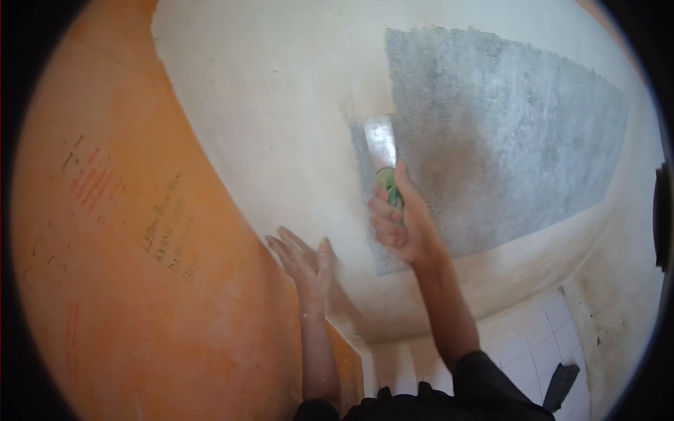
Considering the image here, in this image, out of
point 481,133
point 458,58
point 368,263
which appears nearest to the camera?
point 458,58

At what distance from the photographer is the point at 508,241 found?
1.724 feet

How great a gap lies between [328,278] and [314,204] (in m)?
0.145

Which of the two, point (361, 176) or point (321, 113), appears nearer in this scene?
point (321, 113)

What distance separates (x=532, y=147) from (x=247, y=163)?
0.551 m

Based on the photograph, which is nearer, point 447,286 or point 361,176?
point 447,286

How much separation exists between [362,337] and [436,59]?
1187 millimetres

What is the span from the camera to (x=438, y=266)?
264 mm

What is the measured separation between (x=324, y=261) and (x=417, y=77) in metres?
0.355

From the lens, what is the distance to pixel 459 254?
21.81 inches

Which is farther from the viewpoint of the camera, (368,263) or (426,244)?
(368,263)

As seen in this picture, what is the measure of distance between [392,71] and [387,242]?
231mm

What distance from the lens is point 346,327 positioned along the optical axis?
894 millimetres

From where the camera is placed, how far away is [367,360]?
4.352 ft

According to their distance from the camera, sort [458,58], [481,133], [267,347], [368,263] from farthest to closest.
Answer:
[368,263] → [267,347] → [481,133] → [458,58]

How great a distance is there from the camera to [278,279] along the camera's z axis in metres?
0.475

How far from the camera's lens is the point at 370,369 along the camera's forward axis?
1270 mm

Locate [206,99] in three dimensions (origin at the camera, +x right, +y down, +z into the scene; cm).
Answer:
(-19.0, -16.7, 22.9)

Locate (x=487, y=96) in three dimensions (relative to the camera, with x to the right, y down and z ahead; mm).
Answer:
(231, -191, 244)

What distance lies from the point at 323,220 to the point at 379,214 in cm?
17.4

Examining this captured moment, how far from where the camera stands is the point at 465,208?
1.351 ft

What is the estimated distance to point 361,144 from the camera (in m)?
0.309

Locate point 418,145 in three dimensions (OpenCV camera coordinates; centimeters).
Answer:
(12.4, -11.5, 31.4)
